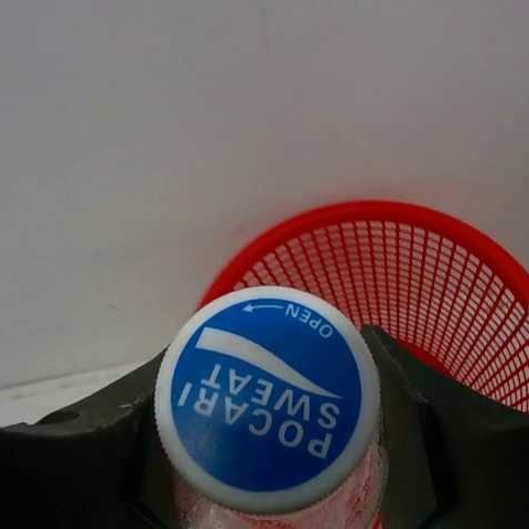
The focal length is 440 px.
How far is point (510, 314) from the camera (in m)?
0.297
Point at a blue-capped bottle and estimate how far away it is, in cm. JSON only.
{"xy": [268, 391], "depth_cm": 7.9}
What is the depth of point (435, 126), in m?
0.304
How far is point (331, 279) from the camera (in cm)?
39.1
